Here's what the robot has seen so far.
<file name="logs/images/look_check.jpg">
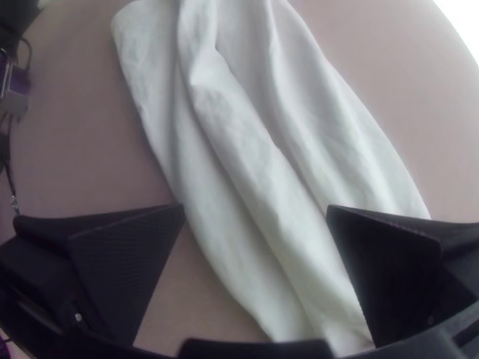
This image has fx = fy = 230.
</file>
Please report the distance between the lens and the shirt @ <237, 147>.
Approximately 19.2 cm.

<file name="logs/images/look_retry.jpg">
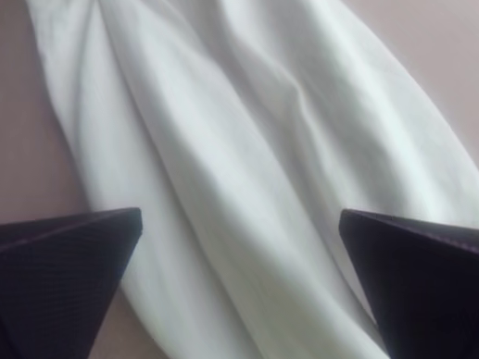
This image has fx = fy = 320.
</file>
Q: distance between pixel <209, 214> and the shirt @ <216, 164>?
Approximately 2.3 cm.

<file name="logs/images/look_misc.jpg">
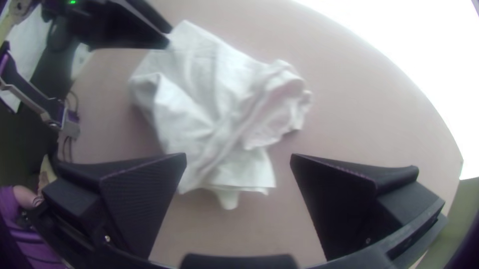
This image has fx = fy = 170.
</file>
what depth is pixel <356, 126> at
Approximately 22.4 cm.

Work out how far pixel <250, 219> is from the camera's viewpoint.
Approximately 21.3 cm.

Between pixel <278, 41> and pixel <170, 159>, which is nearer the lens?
Pixel <170, 159>.

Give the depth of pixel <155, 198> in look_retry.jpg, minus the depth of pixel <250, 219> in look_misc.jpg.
-5.6 cm.

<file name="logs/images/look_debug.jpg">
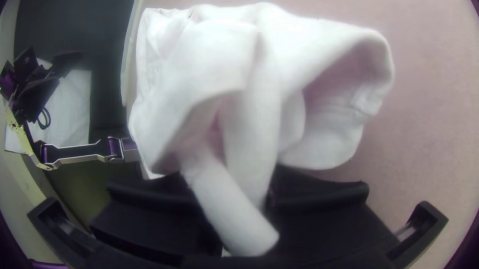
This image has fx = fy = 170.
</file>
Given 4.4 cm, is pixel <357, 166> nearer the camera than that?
No.

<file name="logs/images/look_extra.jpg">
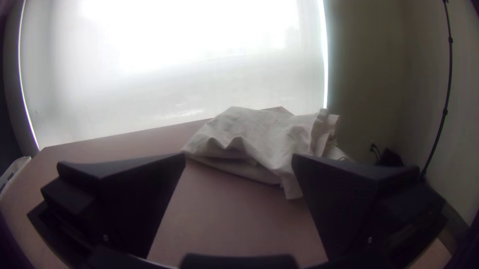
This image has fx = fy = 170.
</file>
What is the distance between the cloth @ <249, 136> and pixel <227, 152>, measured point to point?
Approximately 5.0 cm.

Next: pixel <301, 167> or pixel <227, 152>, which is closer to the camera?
Pixel <301, 167>.

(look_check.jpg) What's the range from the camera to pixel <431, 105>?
Approximately 17.0 cm.

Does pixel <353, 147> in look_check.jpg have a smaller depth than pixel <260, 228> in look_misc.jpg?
Yes.

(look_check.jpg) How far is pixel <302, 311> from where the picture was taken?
Approximately 19.2 cm.

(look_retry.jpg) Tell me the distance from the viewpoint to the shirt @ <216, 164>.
Approximately 14.4 cm.

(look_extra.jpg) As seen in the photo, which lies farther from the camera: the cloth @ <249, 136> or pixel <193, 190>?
The cloth @ <249, 136>.

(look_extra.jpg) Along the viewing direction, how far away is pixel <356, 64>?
Approximately 73.0 cm.

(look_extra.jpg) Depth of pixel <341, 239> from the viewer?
Approximately 4.9 cm.

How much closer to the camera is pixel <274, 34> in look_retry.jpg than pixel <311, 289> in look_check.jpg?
4.0 cm.

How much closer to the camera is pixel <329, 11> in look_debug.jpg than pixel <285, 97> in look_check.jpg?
10.4 cm.

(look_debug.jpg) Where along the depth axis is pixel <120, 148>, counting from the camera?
Approximately 46.7 cm.

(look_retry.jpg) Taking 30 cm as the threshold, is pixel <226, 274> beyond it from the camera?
No.

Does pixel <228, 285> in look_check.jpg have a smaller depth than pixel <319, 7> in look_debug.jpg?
No.

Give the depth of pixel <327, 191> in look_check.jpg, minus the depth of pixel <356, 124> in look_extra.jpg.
-69.0 cm.

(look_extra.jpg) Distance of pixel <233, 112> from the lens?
Approximately 42.8 cm.

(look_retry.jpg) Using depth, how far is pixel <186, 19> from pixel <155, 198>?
Approximately 9.8 cm.

